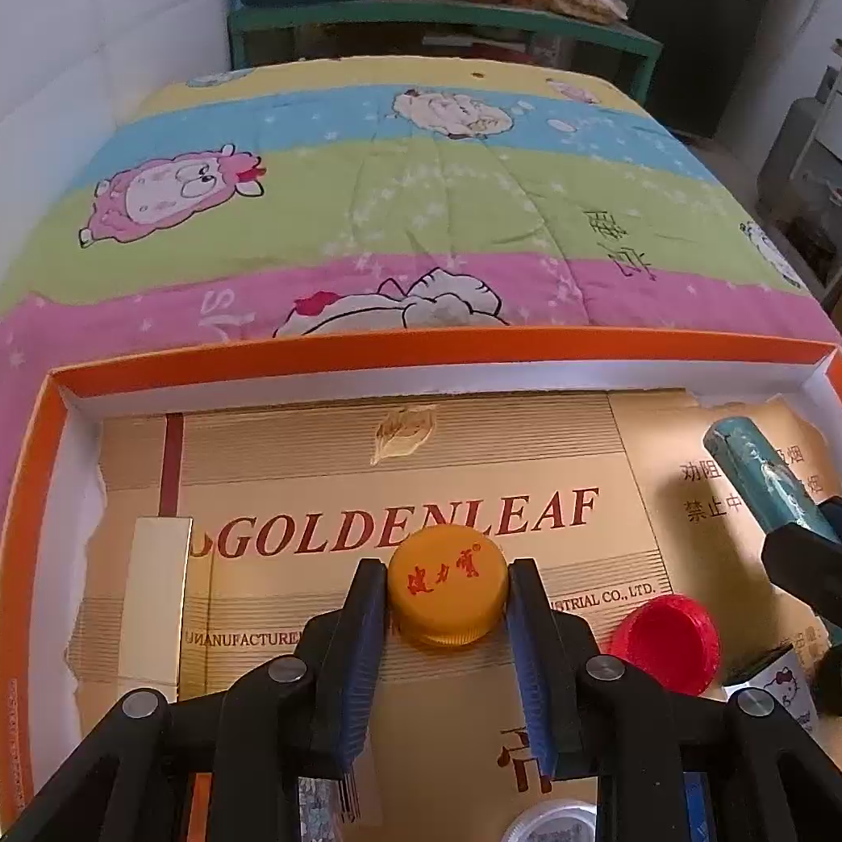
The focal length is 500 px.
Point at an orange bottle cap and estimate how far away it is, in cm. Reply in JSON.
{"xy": [448, 592], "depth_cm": 11.4}
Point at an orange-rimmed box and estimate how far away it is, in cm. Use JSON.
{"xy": [427, 348], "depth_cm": 14.2}
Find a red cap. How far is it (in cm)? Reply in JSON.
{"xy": [666, 643], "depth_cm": 11.8}
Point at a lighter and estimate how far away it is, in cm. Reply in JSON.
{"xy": [759, 470], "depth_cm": 13.2}
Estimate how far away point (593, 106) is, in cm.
36.5
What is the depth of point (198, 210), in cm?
21.7
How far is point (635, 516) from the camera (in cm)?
14.8
